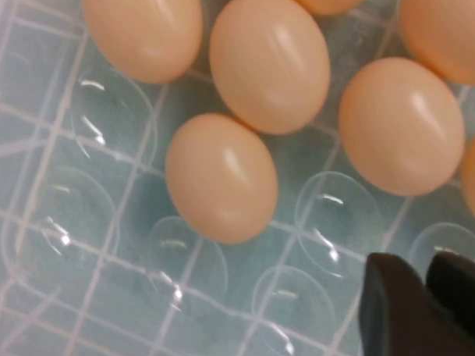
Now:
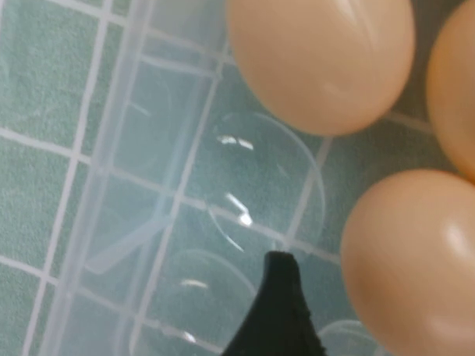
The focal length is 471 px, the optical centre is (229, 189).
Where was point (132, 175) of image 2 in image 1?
[19, 111]
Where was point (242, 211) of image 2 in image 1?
[103, 141]
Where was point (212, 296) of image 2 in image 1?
[81, 205]
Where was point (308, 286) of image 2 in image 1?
[150, 197]
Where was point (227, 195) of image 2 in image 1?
[91, 129]
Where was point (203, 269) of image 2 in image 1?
[74, 185]
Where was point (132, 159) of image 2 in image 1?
[18, 99]
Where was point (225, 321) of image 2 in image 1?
[90, 223]
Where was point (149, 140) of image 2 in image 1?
[32, 85]
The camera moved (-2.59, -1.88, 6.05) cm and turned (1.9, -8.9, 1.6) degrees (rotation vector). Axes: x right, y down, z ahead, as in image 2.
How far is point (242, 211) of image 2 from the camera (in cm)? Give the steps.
Same point in image 1: (103, 141)
Lens distortion: small
With the camera's turn undone = (103, 141) rotated by (-1.9, 8.9, -1.6) degrees = (178, 160)
Disparity in x = 178 - 242 = -64 px
Pixels from centre = 178 - 229 = -51 px
Depth = (focal length * move right - pixels from centre * move ahead) / disparity = (471 * (-2.59) - (-51) * 6.05) / (-64) = (-1219.89 - (-308.55)) / (-64) = -911.34 / (-64) = 14.2 cm
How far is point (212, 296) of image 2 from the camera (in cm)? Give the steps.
Same point in image 1: (81, 205)
Lens distortion: small
With the camera's turn undone = (81, 205) rotated by (-1.9, 8.9, -1.6) degrees = (159, 223)
Disparity in y = 223 - 296 = -73 px
Pixels from centre = 223 - 189 = 34 px
Depth = (focal length * move down - pixels from centre * move ahead) / disparity = (471 * (-1.88) - 34 * 6.05) / (-73) = (-885.48 - 205.7) / (-73) = -1091.18 / (-73) = 14.9 cm
